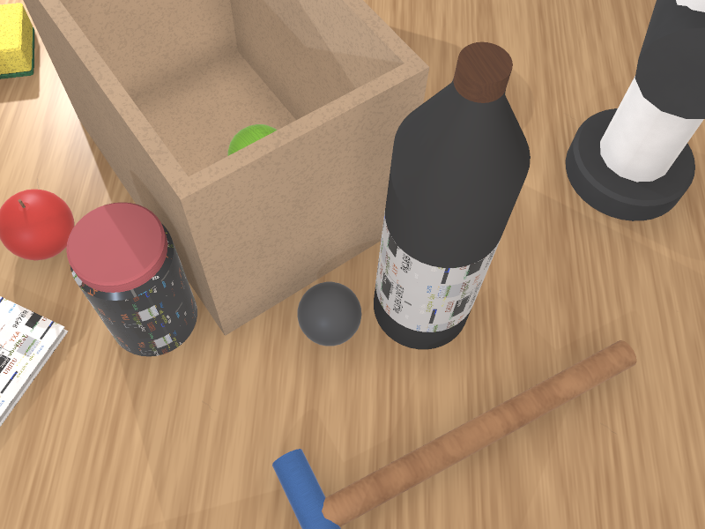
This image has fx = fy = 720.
depth of the ball @ (329, 314): 23.6 inches
the ball @ (329, 314) distance from the bottle @ (448, 201): 7.7 inches
dist the jar @ (133, 278) to the point at (304, 161): 5.8 inches
the jar @ (133, 278) distance from lens: 20.3 inches
the bottle @ (448, 201) distance to camera: 17.2 inches
